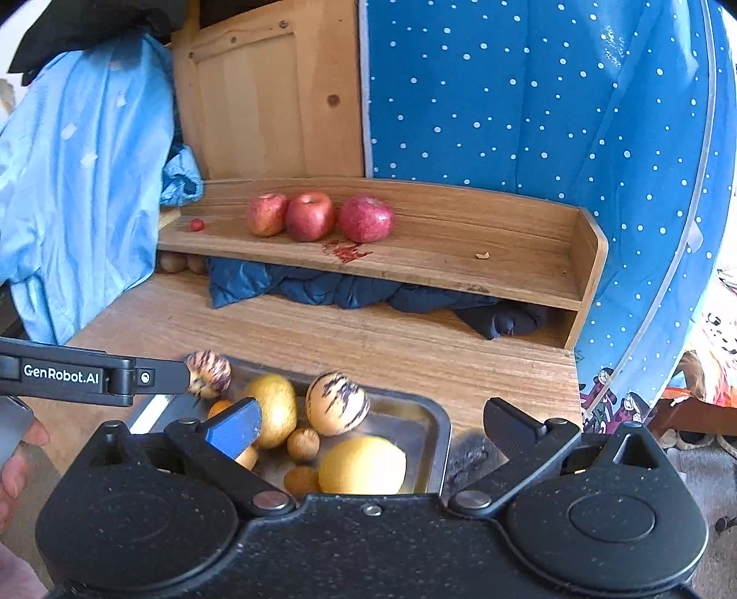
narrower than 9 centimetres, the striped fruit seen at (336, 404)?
Yes
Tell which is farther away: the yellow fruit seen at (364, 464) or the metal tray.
The metal tray
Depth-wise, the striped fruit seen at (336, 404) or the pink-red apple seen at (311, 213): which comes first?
The striped fruit
